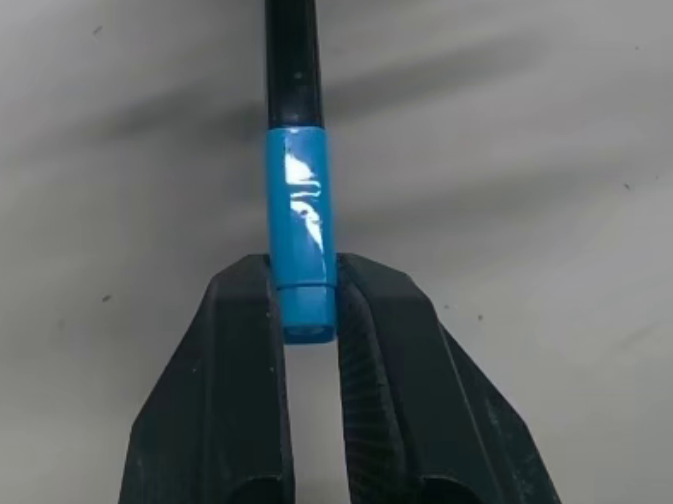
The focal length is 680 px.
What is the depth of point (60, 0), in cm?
27.7
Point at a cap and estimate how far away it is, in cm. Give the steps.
Location: (299, 222)
Edges: (293, 128), (309, 342)
Size in pixels = sqrt((309 - 293)^2 + (342 - 128)^2) = 215 px
Physical size ≈ 3.3 cm
Distance = focal length * physical size / size in pixels = 680 * 3.3 / 215 = 10.4 cm
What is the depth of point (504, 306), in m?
0.14
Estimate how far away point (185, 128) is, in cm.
20.8
